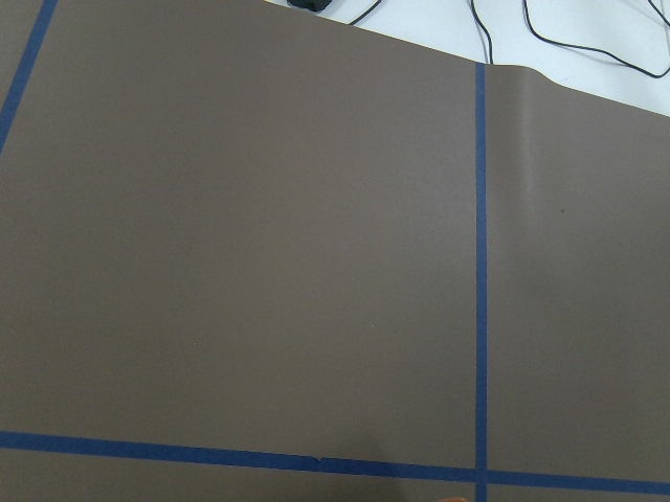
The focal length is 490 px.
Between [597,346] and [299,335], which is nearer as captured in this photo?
[299,335]

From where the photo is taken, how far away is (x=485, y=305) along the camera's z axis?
16.84 inches

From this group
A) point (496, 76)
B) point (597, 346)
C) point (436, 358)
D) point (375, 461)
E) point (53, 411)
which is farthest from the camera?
point (496, 76)

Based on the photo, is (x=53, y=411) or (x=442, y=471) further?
(x=442, y=471)

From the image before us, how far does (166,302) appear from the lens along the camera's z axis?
358mm

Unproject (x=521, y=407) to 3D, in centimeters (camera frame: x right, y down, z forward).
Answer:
(15.8, 13.0, 41.0)

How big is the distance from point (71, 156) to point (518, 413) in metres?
0.413

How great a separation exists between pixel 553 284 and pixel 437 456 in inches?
7.63

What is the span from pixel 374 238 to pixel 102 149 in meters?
0.229

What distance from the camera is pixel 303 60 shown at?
0.450 meters

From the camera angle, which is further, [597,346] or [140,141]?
[597,346]

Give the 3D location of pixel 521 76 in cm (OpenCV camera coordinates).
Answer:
(19.6, -18.5, 50.9)

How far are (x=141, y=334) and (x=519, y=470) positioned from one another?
0.315m

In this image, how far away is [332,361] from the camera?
1.240 feet

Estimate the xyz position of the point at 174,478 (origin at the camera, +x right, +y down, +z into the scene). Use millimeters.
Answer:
(-109, 152, 328)

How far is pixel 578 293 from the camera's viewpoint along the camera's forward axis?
458mm

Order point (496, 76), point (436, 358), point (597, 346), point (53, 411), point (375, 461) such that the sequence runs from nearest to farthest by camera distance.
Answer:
point (53, 411)
point (375, 461)
point (436, 358)
point (597, 346)
point (496, 76)

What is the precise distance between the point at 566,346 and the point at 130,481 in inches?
14.57

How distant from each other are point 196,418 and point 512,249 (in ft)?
1.014

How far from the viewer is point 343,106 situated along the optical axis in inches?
17.62

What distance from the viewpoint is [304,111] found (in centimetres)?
43.5

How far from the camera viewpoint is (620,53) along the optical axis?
741 mm

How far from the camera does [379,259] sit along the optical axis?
413mm
